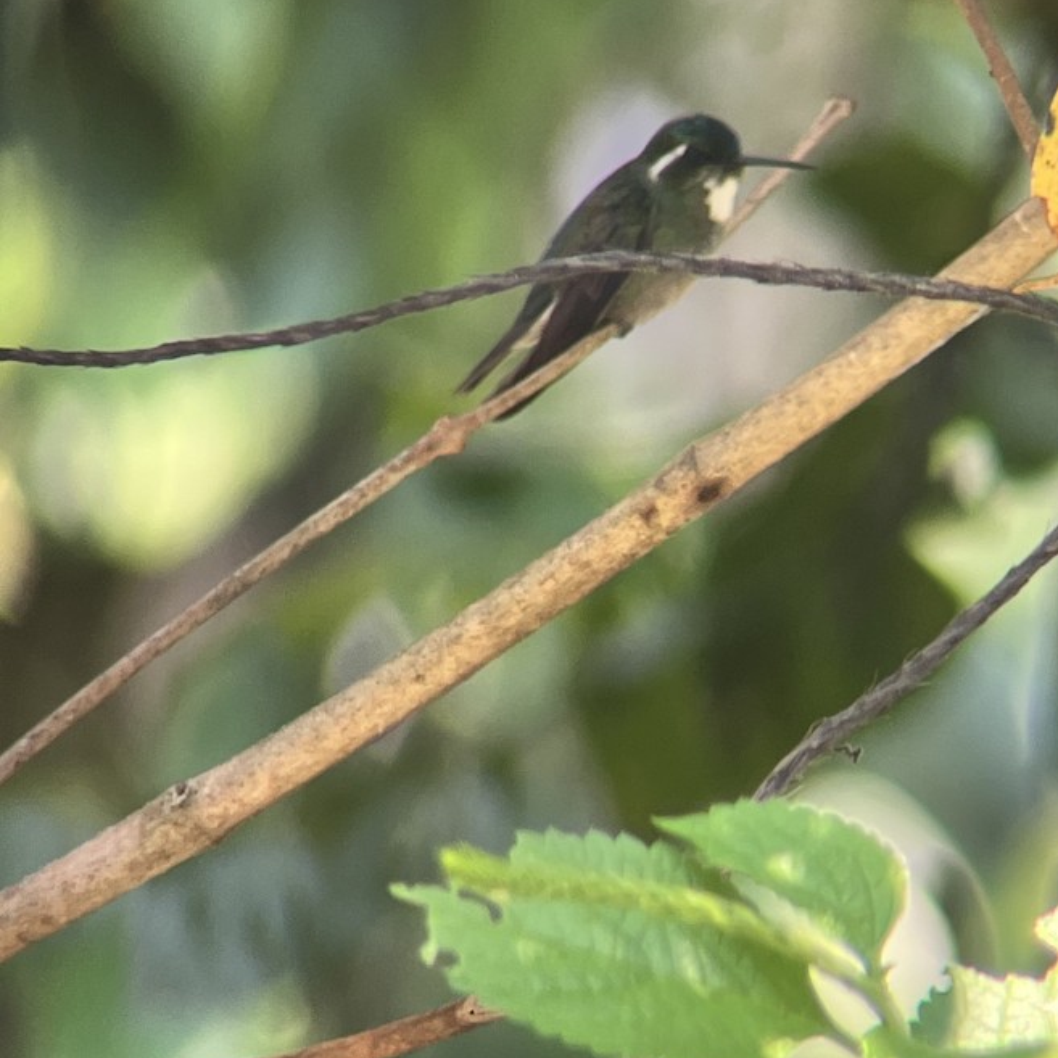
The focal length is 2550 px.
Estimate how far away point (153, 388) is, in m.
0.773
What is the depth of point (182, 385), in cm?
77.6
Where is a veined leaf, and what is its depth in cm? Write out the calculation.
Pixel: (620, 954)
Edge pixels: (396, 891), (830, 1023)
Size in the image = sqrt((830 - 396)^2 + (1023 - 891)^2) = 454 px
Actual size ≈ 7.4 cm
Depth = focal length * actual size / size in the image = 2550 * 7.4 / 454 = 41.6 cm
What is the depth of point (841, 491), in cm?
75.9
